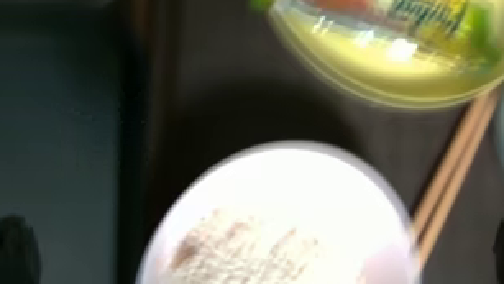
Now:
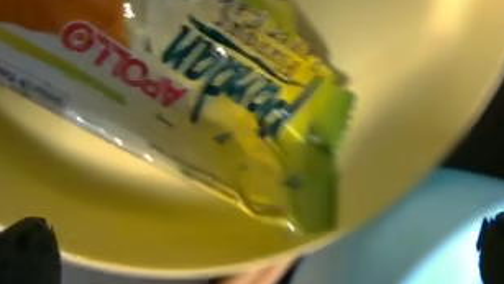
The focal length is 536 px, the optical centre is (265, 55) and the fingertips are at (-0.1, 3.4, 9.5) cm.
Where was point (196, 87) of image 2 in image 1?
[409, 22]
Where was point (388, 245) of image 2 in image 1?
out of view
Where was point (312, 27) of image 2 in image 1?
out of view
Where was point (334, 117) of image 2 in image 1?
[481, 18]
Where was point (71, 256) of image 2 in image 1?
[401, 105]
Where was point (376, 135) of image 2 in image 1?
out of view
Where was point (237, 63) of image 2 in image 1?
[423, 6]
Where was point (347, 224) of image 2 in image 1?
out of view
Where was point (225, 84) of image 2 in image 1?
[421, 18]
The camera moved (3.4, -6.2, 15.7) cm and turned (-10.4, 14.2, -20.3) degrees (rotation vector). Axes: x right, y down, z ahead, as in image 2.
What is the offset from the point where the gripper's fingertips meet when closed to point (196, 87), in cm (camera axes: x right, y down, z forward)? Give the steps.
Same point in image 1: (409, 22)
Lens distortion: small
Corrected for the turn = (409, 22) rotated by (10.4, -14.2, 20.3) degrees = (296, -45)
Disparity in y = -45 - 87 = -132 px
Pixels from centre = -45 - 55 = -100 px
Depth = (focal length · move down - pixels from centre · move ahead) / disparity = (536 · (-6.2) - (-100) · 15.7) / (-132) = (-3323.2 - (-1570)) / (-132) = -1753.2 / (-132) = 13.3 cm
Right of the camera = (x - centre x) · depth / focal length = (196 - 265) · 13.3 / 536 = -1.7 cm
Down from the camera = (y - centre y) · depth / focal length = (87 - 55) · 13.3 / 536 = 0.8 cm
From the fingertips = (right, down, depth) - fingertips = (-1.7, 0.8, 13.3) - (-0.1, 3.4, 9.5) = (-1.6, -2.6, 3.8) cm
Would closing now pinch that exact spot? no
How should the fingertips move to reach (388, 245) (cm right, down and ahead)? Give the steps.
Same point in image 1: out of view, so can't triangulate
Depth by eye ≈ 15.2 cm
Right of the camera = (x - centre x) · depth / focal length = (388 - 265) · 15.2 / 536 = 3.5 cm
Down from the camera = (y - centre y) · depth / focal length = (245 - 55) · 15.2 / 536 = 5.4 cm
From the fingertips = (right, down, depth) - fingertips = (3.5, 5.4, 15.2) - (-0.1, 3.4, 9.5) = (3.6, 2.0, 5.7) cm
Would closing now pinch that exact spot? no
